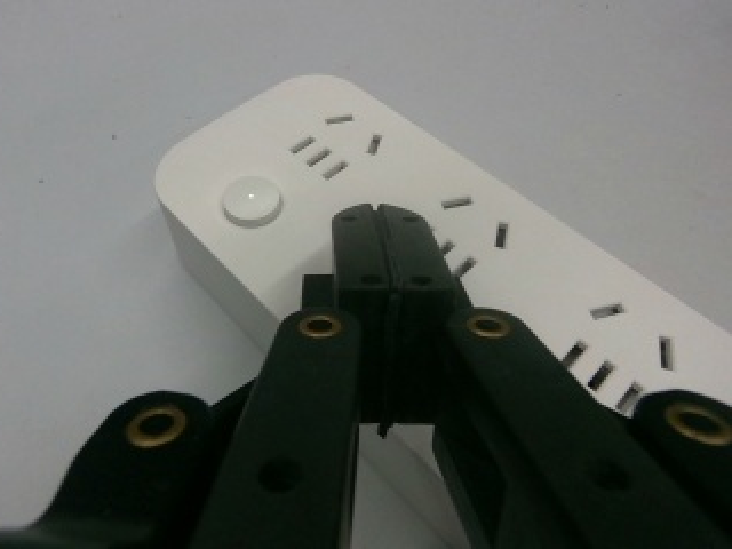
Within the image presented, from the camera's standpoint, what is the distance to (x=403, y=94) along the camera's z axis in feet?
0.65

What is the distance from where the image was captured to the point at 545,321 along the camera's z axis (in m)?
0.11

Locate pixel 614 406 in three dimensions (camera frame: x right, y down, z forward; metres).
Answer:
(0.049, 0.026, 0.101)

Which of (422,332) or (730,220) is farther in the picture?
(730,220)

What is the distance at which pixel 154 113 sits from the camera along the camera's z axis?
18.6cm

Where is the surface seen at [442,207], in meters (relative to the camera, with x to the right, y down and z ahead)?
(0.019, -0.017, 0.128)

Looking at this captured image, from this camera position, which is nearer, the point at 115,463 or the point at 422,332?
the point at 115,463

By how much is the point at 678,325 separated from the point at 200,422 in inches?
4.02

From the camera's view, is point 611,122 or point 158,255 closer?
point 158,255

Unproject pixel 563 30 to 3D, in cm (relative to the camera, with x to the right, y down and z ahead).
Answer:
(8.8, -10.9, 22.6)

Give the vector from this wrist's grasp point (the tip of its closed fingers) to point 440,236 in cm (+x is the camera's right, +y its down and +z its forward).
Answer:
(1.4, -1.1, 0.9)

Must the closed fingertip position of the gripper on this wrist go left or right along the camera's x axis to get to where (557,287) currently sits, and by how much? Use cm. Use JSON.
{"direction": "right", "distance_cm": 3.9}

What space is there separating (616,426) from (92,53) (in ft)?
0.77

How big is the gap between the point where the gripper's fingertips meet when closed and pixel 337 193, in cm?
3.0

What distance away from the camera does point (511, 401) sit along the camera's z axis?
63 mm

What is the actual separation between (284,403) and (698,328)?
0.317ft

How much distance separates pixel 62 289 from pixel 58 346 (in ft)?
0.06

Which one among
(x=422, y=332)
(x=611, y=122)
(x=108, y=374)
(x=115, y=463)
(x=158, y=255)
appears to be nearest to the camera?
(x=115, y=463)

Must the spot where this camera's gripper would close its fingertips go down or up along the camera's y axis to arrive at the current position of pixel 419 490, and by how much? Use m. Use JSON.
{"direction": "down", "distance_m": 0.039}

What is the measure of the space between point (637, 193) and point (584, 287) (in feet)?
0.26

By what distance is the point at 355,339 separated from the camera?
0.07 m

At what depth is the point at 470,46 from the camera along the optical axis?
0.22 meters

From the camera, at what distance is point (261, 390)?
2.47 inches

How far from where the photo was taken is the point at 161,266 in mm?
149

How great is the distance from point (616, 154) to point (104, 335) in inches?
7.14

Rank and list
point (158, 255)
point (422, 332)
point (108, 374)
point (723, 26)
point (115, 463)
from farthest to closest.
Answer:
1. point (723, 26)
2. point (158, 255)
3. point (108, 374)
4. point (422, 332)
5. point (115, 463)

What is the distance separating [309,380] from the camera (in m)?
0.07
